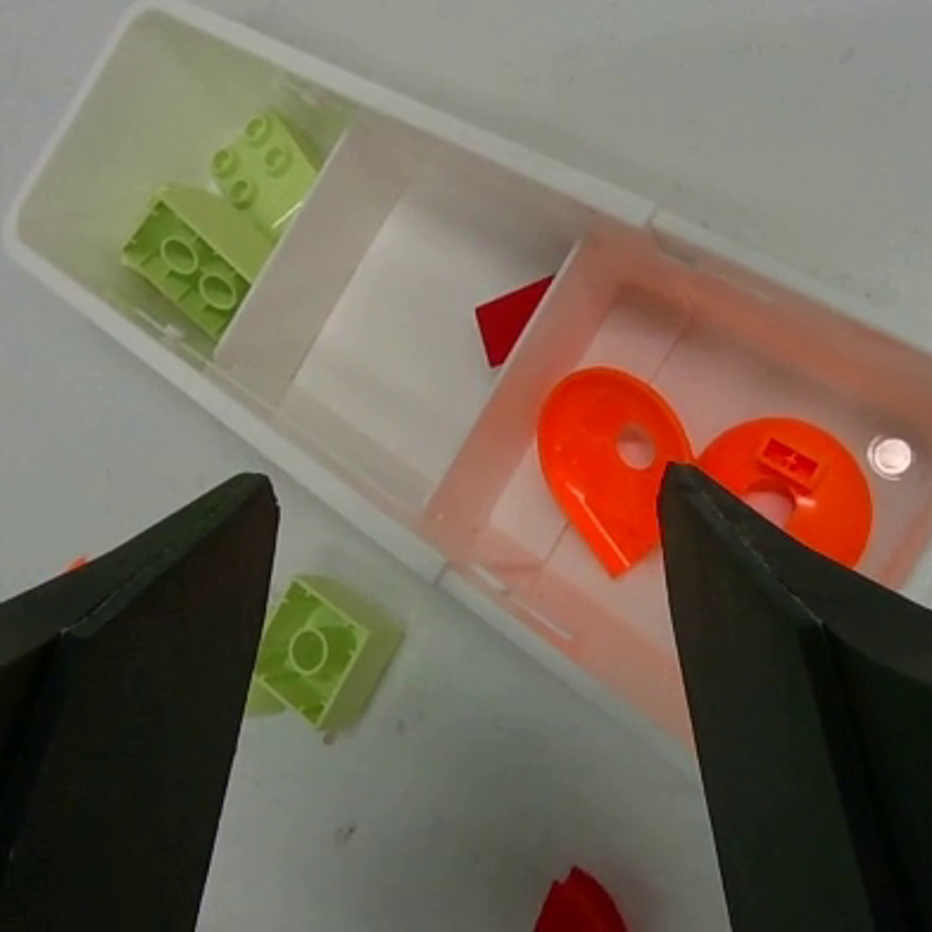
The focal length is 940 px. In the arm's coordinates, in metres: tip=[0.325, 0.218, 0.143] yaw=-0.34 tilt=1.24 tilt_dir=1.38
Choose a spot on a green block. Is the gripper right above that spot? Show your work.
Green block: at (191, 248)
Going straight down, the gripper lands at: (665, 570)
Gap right in the picture ≈ -0.129 m
Gap up in the picture ≈ 0.101 m
Picture right, in the arm's axes = (cos(yaw), sin(yaw)) = (cos(-0.34), sin(-0.34)) = (0.943, -0.333)
Picture up, in the arm's axes = (-sin(yaw), cos(yaw)) = (0.333, 0.943)
Move = gap right · picture right + gap up · picture up = -0.129 · (0.943, -0.333) + 0.101 · (0.333, 0.943) = (-0.088, 0.138) m
Goal = tip + move = (0.325, 0.218) + (-0.088, 0.138) = (0.237, 0.356) m
Distance to move = √((-0.088)² + 0.138²) = 0.164 m
Lined up (within 0.02 m)? 0.164 ≥ 0.02, so no
